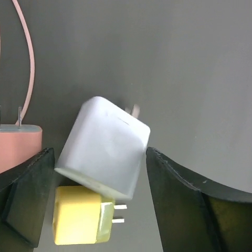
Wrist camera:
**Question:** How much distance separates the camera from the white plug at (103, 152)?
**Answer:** The white plug at (103, 152) appears at a camera distance of 0.132 m.

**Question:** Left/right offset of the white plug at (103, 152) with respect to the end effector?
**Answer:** Laterally, the white plug at (103, 152) lies away from the gripper tips by 0.003 m right.

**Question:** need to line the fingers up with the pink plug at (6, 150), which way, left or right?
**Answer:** In the photo, the pink plug at (6, 150) is found to the left of the gripper.

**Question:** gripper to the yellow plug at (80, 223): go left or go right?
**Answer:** Relative to the end effector, the yellow plug at (80, 223) falls on the left.

